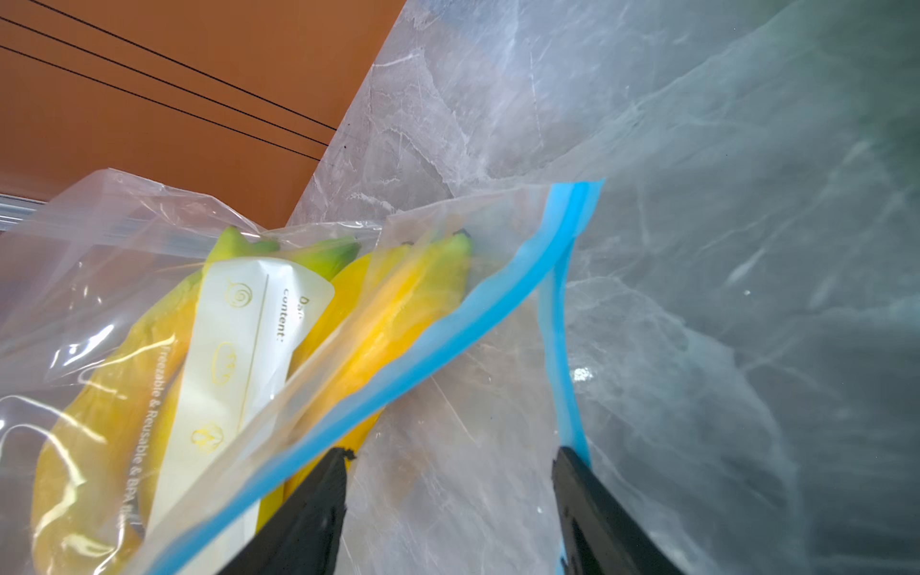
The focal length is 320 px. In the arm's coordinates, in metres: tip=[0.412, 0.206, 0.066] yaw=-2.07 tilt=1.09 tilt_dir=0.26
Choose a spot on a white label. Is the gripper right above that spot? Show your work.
White label: pixel (263, 300)
Spot straight below the gripper: (560, 441)
Offset right in the picture ≈ -0.096 m
Offset up in the picture ≈ 0.055 m
Picture right, in the arm's axes = (cos(yaw), sin(yaw)) = (cos(-2.07), sin(-2.07)) = (-0.479, -0.878)
Picture up, in the arm's axes = (-sin(yaw), cos(yaw)) = (0.878, -0.479)
Move = offset right × picture right + offset up × picture up = -0.096 × (-0.479, -0.878) + 0.055 × (0.878, -0.479) = (0.094, 0.058) m
Goal = tip + move = (0.412, 0.206) + (0.094, 0.058) = (0.506, 0.264) m
Distance to move = √(0.094² + 0.058²) = 0.110 m
Lined up (within 0.02 m)? 0.110 ≥ 0.02, so no
